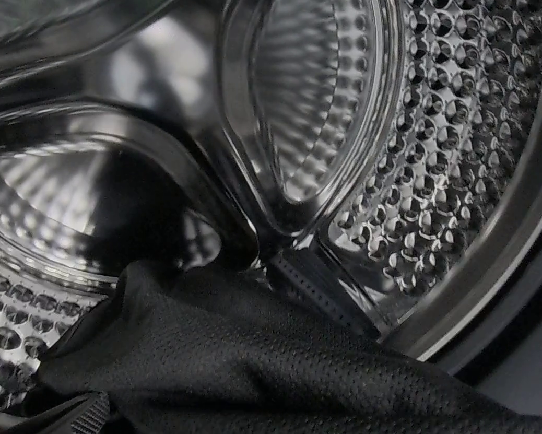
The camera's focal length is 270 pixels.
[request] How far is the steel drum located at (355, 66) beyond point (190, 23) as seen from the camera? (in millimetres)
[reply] around 131 millimetres
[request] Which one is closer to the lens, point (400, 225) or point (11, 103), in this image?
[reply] point (11, 103)
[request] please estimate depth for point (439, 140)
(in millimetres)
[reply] around 259 millimetres
